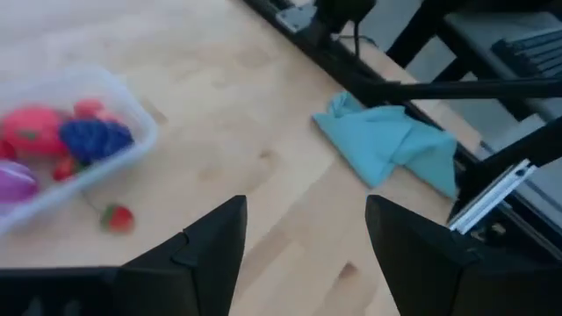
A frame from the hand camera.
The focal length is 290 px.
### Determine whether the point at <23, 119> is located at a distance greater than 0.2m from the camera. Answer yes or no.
yes

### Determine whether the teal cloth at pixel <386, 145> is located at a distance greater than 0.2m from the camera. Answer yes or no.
yes

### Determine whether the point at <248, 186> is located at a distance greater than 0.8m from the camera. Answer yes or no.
no

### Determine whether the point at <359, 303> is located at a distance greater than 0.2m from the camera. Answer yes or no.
yes

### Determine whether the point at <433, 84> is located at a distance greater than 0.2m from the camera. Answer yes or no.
yes

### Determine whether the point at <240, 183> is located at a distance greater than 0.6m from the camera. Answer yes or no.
no

